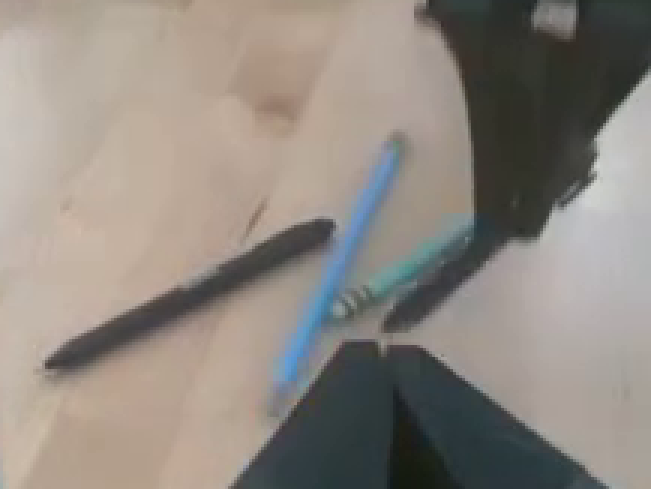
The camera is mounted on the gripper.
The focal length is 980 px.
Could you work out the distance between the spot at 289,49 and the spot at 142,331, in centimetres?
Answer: 22.8 cm.
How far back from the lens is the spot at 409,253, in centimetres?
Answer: 43.1 cm.
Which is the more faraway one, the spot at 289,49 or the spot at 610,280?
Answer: The spot at 289,49.
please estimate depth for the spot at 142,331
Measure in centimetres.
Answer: 39.2 cm.
